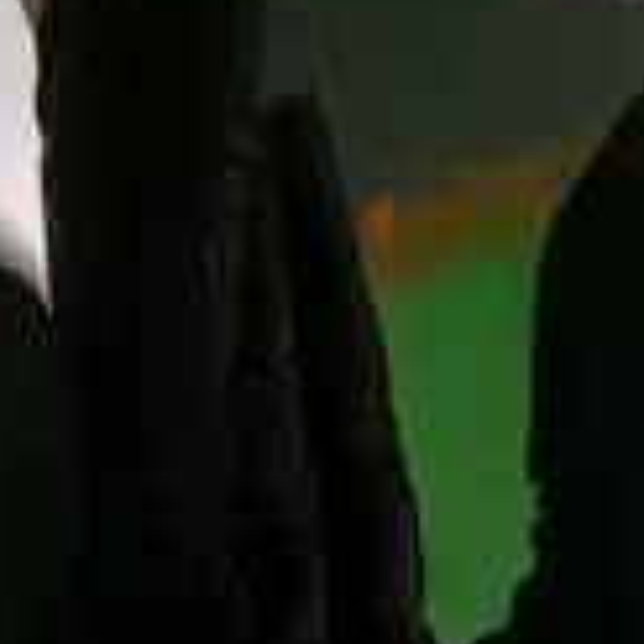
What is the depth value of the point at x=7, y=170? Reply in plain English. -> Depth: 174 mm.
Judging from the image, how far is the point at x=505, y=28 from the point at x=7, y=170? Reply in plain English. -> Straight line: 189 mm.
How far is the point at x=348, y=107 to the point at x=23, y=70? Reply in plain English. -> It's about 130 mm.
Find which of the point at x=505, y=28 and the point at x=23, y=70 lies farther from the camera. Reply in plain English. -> The point at x=505, y=28 is more distant.
